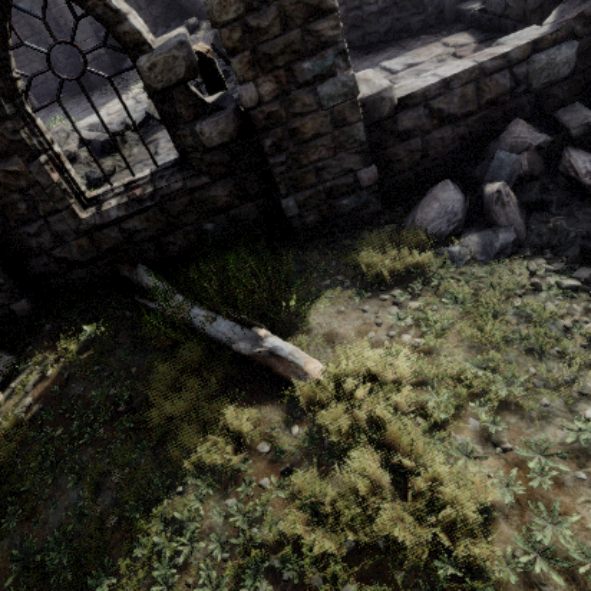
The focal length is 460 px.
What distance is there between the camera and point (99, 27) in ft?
52.0

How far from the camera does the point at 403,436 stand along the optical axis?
3.94m

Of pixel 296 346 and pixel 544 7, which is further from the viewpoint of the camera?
pixel 544 7

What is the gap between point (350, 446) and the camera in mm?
4106

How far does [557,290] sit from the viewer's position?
5.15 meters

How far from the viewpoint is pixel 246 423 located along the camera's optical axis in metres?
4.31

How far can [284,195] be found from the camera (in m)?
6.25

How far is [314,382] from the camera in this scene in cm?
450

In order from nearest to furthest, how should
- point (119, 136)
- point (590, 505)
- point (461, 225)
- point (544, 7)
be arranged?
point (590, 505) < point (461, 225) < point (544, 7) < point (119, 136)

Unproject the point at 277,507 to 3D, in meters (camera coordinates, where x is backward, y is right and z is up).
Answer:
(-3.88, -0.18, -1.68)

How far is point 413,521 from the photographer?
3570 mm

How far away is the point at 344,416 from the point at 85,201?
4.66 m

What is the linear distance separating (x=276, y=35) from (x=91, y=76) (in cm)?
1500

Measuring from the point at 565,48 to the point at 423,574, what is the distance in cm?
623

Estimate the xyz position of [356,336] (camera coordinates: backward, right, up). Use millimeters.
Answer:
(-5157, 621, -414)

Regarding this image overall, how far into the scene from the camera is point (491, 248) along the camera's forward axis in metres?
5.73

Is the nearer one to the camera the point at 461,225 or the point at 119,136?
the point at 461,225

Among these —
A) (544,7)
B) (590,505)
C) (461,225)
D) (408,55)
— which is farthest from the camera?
(408,55)

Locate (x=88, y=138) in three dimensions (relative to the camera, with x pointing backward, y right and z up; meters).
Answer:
(-10.31, -5.06, 3.83)

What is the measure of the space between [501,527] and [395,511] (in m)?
0.74

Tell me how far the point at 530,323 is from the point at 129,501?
4.15 m

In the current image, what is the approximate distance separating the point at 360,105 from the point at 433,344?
318cm

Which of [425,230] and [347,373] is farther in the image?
[425,230]
